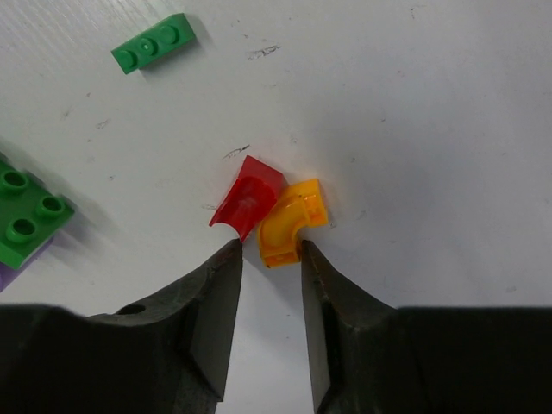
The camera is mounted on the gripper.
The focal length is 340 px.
Quick one: depth of the green four-stud brick? Tell me briefly.
=> 131 millimetres or so.
Quick one: depth of the red curved lego near (248, 200)? Tell me briefly.
=> 128 millimetres or so.
Quick one: depth of the green three-stud plate? Tell me briefly.
=> 100 millimetres or so.
Quick one: depth of the orange curved lego near (293, 220)? Tell me briefly.
=> 133 millimetres or so.
I need the width of the red curved lego near (248, 200). Answer in a sentence.
=> I'd estimate 16 millimetres.
Please tell me how long the red curved lego near (248, 200) is. Answer in a sentence.
=> I'd say 28 millimetres.
Need the green three-stud plate's length. Tell me briefly.
=> Looks like 25 millimetres.
